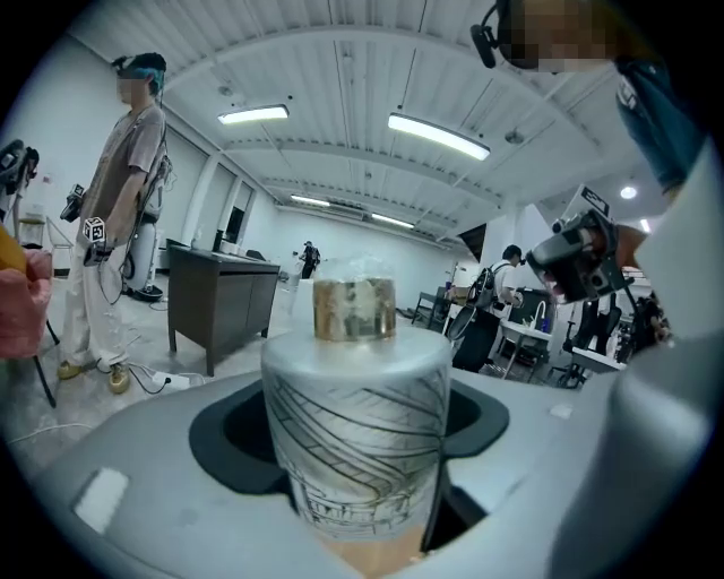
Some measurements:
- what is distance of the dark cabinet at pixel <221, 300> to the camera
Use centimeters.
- About 84.7 cm from the camera.
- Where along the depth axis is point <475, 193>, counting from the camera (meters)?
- 2.472 m, roughly.
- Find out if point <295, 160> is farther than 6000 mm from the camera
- no
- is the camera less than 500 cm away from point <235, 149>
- yes
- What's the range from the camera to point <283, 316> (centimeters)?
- Its depth is about 243.9 cm.
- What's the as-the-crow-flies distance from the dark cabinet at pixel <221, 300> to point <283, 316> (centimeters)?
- I get 166.4 cm.
